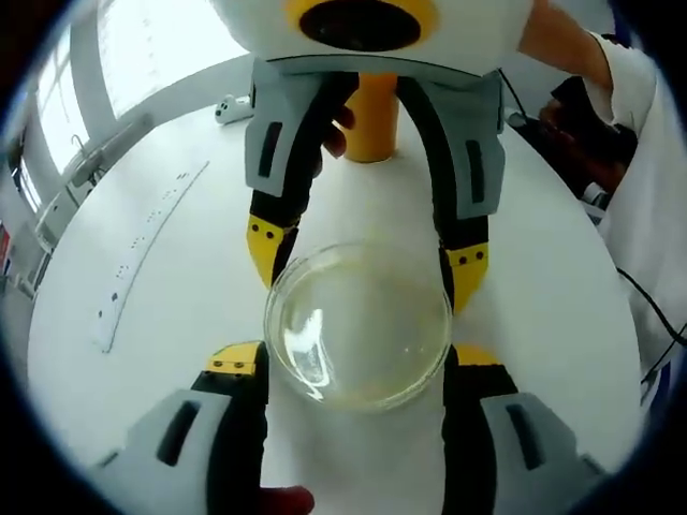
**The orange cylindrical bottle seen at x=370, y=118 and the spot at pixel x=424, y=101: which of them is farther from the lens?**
It would be the orange cylindrical bottle seen at x=370, y=118.

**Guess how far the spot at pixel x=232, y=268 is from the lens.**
The spot at pixel x=232, y=268 sits about 17.4 cm away.

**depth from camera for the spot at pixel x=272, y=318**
It's roughly 14.7 cm from the lens.

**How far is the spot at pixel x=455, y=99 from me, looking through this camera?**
Maybe 7.0 cm.

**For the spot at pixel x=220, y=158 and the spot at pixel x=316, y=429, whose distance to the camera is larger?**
The spot at pixel x=220, y=158 is the farther one.

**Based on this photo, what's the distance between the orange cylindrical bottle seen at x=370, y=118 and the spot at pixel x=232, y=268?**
Around 20.1 cm, point to point.

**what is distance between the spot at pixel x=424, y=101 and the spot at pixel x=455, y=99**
I'd say 1.4 cm.

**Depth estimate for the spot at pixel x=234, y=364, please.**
About 8.4 cm.

